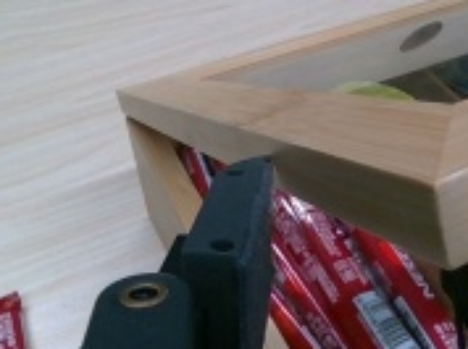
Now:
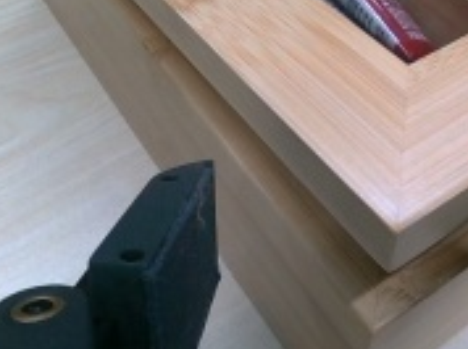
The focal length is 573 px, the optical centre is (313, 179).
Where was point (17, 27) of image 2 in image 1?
[132, 250]
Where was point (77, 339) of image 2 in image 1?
on the gripper
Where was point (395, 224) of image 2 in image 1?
moved
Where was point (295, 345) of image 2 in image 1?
out of view
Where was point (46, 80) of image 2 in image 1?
hidden
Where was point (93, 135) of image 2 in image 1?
out of view
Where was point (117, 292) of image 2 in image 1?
on the gripper
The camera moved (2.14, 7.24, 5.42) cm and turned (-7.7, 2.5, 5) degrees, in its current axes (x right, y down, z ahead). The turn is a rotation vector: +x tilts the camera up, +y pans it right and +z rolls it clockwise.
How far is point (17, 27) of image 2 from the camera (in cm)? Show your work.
In image 1: (132, 250)
Lens distortion: small
Without the rotation = (132, 250) rotated by (7.7, -2.5, -5) degrees = (110, 190)
Disparity in y = 190 - 27 = 163 px
Pixels from centre = 190 - 179 = 11 px
Depth = (focal length * move down - pixels from centre * move ahead) / disparity = (573 * 7.24 - 11 * 5.42) / 163 = (4148.52 - 59.62) / 163 = 4088.9 / 163 = 25.1 cm
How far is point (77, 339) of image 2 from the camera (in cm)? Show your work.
In image 1: it moves with the camera, so can't triangulate
Depth by eye ≈ 6.2 cm
